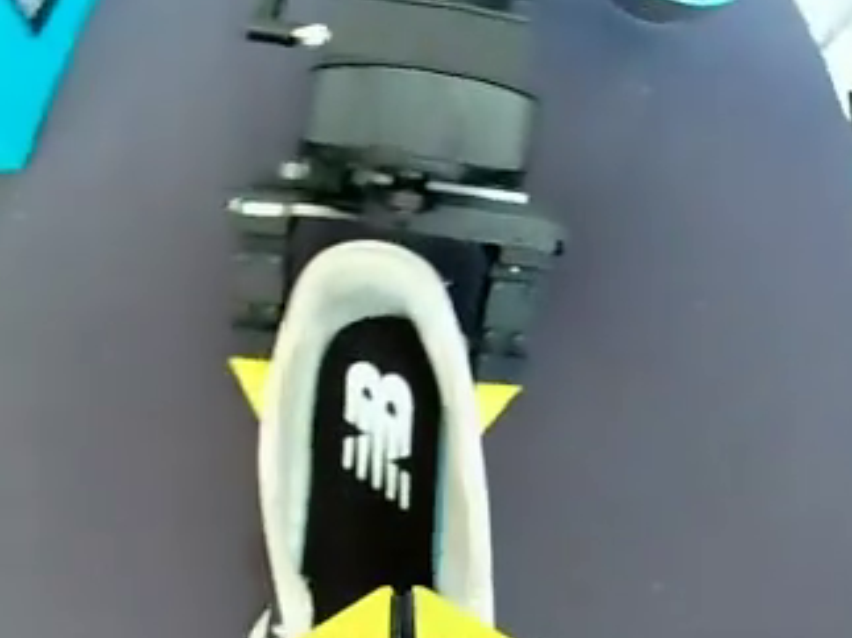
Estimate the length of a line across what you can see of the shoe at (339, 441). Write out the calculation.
Real span ≈ 7.7 cm
Endpoints: (259, 441), (481, 441)
Span in pixels = 481 − 259 = 222 px
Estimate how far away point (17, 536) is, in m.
0.245
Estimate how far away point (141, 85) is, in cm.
29.8
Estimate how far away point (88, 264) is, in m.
0.275
